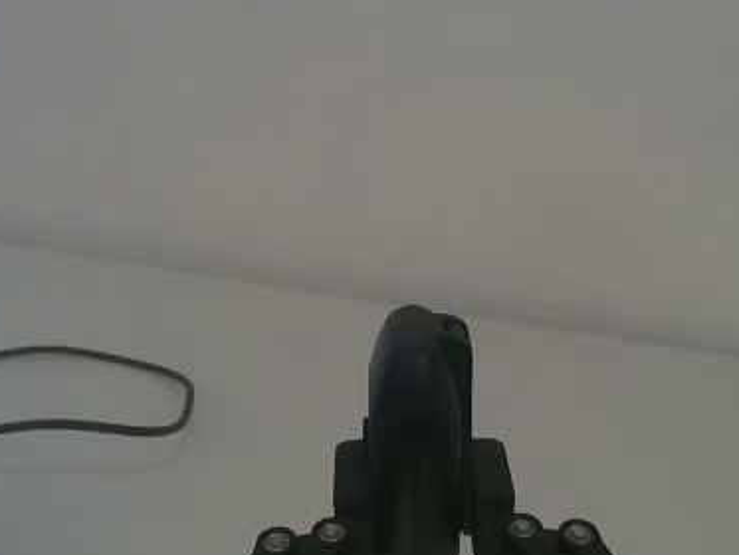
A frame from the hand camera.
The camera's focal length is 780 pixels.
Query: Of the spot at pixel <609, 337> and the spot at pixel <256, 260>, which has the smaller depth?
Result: The spot at pixel <609, 337> is closer.
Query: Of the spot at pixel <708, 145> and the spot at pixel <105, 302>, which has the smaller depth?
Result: The spot at pixel <708, 145> is closer.
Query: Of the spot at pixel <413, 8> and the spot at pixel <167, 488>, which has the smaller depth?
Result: The spot at pixel <167, 488> is closer.
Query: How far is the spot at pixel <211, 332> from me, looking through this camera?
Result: Close to 22 inches.
